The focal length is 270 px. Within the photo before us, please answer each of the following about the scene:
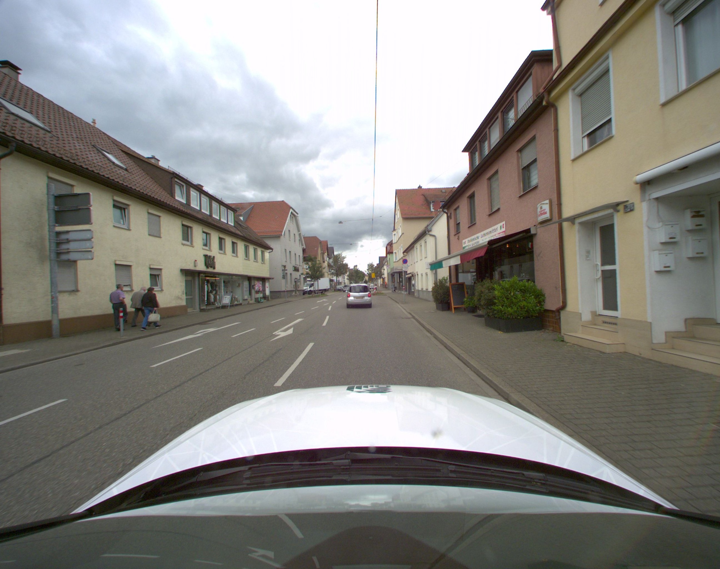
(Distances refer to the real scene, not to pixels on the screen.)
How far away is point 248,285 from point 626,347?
2486 cm

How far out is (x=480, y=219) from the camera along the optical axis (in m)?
10.9

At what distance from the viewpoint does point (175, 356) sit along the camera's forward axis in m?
6.19

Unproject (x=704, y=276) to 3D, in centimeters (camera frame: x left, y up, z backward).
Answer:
(-546, 9, -433)

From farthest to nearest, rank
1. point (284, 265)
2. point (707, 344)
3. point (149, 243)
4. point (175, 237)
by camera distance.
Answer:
1. point (284, 265)
2. point (175, 237)
3. point (149, 243)
4. point (707, 344)

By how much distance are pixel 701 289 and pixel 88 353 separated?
13391 millimetres

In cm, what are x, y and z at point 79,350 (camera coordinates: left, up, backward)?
(789, -184, -743)

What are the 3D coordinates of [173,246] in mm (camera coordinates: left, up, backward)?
(10705, 2037, -15030)

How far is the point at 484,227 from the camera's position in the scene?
10.6 meters

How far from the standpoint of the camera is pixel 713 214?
13.8ft

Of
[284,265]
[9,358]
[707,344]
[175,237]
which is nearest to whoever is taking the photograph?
[707,344]

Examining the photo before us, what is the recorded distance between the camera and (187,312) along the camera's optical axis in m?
15.8

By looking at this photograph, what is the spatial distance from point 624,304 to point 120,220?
17360mm

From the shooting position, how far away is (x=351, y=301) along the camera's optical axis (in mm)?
16758

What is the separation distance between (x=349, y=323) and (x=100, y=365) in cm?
692

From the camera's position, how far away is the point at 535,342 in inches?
231

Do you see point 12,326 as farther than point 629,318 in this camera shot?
Yes

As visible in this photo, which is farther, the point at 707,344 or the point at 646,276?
the point at 646,276

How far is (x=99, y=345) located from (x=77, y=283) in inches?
154

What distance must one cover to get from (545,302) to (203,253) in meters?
19.0

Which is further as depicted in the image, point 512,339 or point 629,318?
point 512,339

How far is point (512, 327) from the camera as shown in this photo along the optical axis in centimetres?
719

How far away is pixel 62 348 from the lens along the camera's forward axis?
7.50 meters
